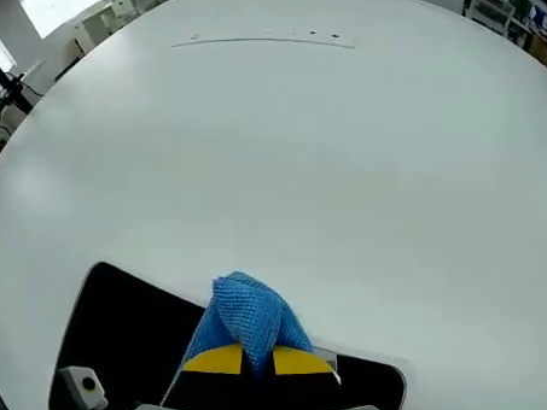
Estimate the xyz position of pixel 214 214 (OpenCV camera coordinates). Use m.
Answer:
(-0.040, 0.006, 0.170)

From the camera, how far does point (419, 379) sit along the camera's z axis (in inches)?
4.05

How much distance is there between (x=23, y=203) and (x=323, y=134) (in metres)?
0.36

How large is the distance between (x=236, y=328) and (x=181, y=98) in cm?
24.9

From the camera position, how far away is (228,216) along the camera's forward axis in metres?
0.17

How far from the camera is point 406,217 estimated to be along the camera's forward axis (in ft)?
0.52

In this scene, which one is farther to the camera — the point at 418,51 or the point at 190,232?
the point at 418,51

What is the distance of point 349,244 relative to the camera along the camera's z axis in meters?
0.15

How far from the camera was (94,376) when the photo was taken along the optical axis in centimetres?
10.8

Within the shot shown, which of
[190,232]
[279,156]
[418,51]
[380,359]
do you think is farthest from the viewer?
[418,51]

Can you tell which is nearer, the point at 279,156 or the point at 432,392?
the point at 432,392

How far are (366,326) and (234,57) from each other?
0.33 meters

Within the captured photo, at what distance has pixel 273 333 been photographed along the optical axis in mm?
90

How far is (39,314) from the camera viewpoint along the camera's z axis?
0.441ft

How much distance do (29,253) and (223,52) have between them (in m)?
0.35

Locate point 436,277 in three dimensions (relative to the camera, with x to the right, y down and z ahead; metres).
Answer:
(0.106, 0.043, 0.134)

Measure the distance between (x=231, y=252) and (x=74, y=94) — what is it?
1.529 feet

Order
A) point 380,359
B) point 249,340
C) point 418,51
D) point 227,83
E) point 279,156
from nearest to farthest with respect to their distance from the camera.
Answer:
point 249,340 < point 380,359 < point 279,156 < point 227,83 < point 418,51

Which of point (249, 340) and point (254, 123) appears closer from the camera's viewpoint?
point (249, 340)

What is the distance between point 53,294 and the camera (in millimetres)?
144

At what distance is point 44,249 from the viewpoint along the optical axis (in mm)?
169

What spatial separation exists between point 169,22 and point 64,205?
0.54m

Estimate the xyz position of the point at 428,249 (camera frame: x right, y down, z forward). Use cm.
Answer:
(10.3, 2.6, 14.4)
